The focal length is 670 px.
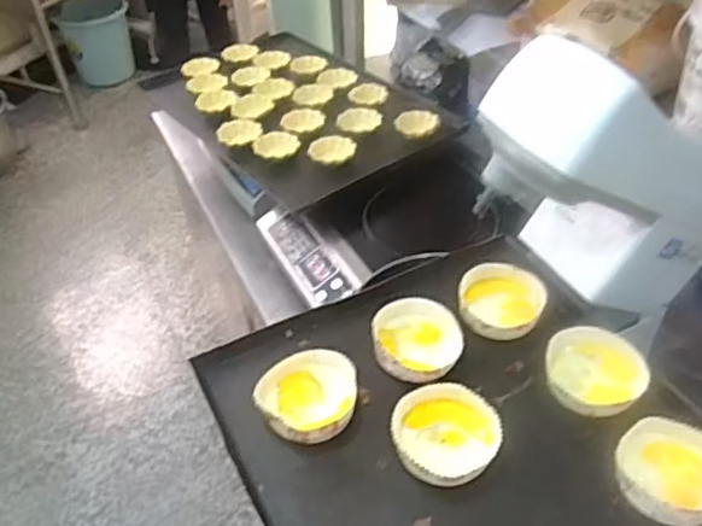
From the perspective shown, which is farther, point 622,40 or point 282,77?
point 282,77

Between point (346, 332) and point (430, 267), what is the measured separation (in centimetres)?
13.1

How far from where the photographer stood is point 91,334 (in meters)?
2.164

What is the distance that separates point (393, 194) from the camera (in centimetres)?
112.8

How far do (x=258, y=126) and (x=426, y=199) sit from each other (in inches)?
14.21

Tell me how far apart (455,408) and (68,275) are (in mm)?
2091

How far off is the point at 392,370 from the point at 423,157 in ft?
1.774

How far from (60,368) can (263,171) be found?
1.221 meters

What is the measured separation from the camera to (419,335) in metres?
0.716

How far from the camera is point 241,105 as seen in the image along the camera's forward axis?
1325mm

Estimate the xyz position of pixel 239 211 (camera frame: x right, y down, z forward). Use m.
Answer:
(-0.219, -0.101, 1.312)

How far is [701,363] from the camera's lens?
3.550 feet

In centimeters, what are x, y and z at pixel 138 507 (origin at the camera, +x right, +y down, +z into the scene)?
(-54.9, 63.0, 172.1)

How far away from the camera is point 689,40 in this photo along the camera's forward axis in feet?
2.904

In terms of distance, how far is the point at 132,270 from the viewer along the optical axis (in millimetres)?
2418

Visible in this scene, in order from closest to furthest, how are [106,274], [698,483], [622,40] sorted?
[698,483]
[622,40]
[106,274]

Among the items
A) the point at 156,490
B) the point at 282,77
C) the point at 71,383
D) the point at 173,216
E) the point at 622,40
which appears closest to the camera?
the point at 622,40

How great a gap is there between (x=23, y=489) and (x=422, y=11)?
155.8cm

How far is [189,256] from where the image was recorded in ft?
8.006

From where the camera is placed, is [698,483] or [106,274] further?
[106,274]

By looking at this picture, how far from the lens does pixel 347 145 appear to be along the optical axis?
3.940 feet

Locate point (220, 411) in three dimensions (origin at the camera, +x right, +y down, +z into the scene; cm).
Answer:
(-12.8, 14.5, 65.1)

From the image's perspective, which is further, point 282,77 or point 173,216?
point 173,216
